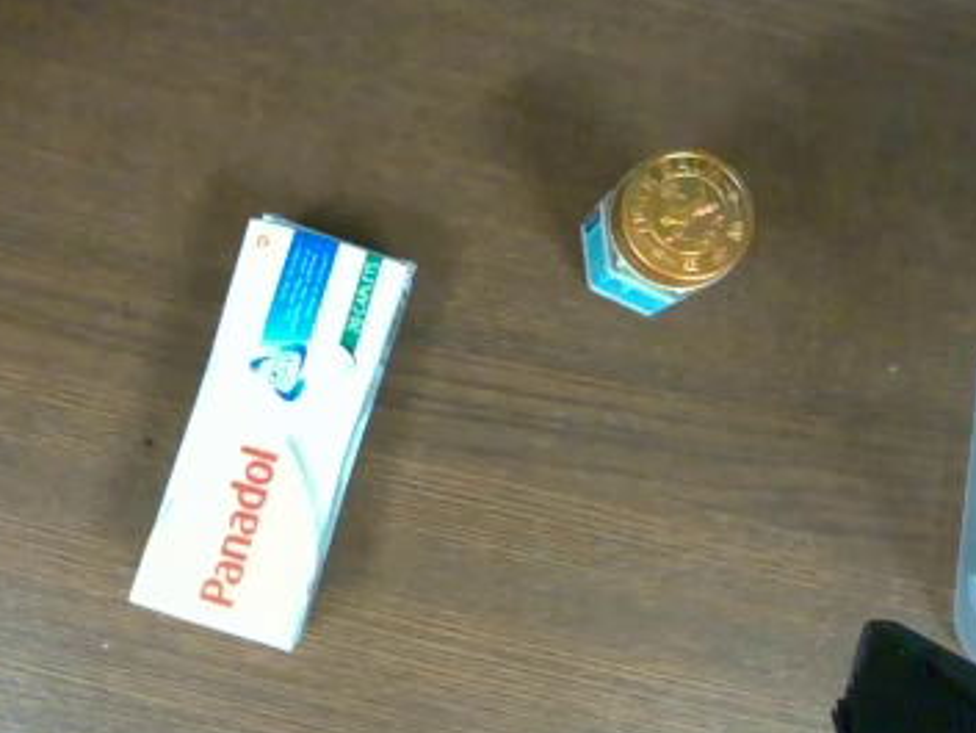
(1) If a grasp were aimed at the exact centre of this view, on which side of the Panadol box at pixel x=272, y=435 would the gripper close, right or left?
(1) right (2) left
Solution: 1
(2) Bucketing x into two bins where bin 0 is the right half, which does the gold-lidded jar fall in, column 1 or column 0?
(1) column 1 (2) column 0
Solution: 2
